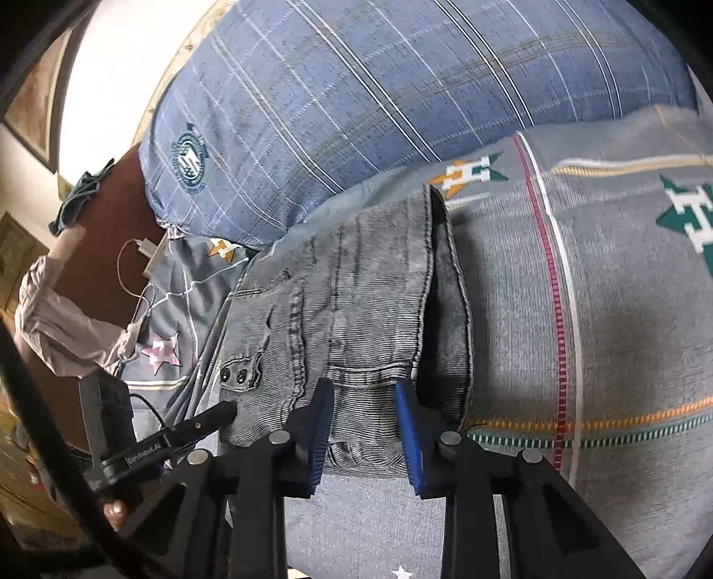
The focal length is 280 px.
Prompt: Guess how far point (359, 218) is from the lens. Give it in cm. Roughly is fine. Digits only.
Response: 20

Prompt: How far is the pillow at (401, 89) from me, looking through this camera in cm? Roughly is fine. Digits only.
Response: 27

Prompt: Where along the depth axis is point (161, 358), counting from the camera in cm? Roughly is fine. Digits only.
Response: 43

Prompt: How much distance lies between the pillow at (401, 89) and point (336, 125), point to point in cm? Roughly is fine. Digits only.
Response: 11

